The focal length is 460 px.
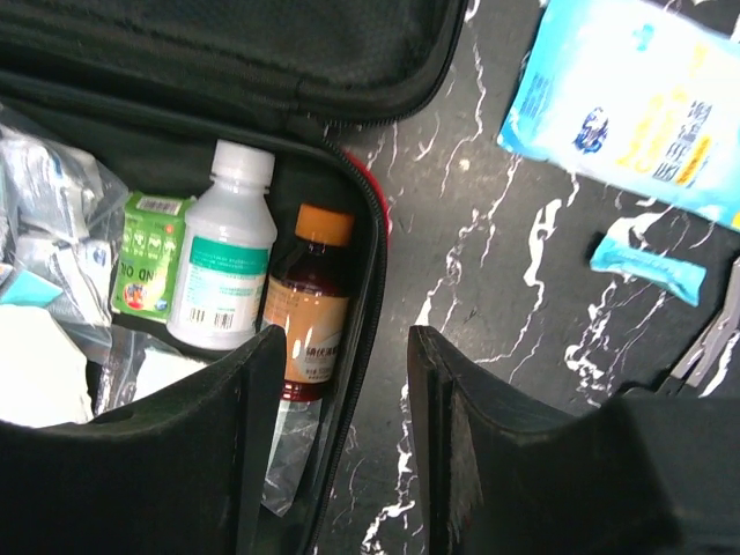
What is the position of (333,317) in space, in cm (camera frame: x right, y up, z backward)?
(-1.9, -1.8, -22.8)

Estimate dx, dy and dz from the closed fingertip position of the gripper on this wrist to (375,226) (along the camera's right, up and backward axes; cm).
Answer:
(1.0, 3.9, -3.2)

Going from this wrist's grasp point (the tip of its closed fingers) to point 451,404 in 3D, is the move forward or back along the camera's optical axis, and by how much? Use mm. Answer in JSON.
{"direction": "back", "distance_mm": 66}

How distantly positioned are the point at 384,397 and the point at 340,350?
70 mm

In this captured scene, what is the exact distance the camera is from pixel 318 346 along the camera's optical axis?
230mm

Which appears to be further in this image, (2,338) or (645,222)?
(645,222)

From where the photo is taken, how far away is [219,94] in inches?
6.26

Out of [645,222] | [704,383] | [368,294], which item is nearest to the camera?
[368,294]

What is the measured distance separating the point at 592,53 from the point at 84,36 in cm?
23.2

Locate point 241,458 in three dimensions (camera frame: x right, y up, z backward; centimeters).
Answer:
(-2.8, -3.8, -9.8)

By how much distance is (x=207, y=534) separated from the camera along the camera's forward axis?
78 mm

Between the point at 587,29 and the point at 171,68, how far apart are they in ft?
0.68

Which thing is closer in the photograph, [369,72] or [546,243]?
[369,72]

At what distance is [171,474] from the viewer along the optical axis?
0.06 metres

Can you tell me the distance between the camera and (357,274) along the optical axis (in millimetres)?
230

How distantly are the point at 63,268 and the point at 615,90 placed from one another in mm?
310

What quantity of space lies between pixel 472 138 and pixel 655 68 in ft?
0.32

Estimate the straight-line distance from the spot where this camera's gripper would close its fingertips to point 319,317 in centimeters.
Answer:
7.8

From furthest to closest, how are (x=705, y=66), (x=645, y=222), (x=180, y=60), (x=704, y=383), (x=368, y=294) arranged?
1. (x=704, y=383)
2. (x=645, y=222)
3. (x=705, y=66)
4. (x=368, y=294)
5. (x=180, y=60)

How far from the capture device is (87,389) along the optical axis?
10.25 inches

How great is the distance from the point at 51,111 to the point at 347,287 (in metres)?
0.18

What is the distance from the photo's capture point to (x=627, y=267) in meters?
0.27

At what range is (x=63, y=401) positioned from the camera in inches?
10.06

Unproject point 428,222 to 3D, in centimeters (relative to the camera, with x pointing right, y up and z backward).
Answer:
(3.4, 3.4, -26.6)

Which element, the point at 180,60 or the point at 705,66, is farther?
the point at 705,66

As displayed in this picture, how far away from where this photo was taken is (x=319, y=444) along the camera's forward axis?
28.1cm

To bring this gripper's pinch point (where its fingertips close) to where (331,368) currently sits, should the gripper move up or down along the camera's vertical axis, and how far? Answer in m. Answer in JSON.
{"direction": "down", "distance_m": 0.028}
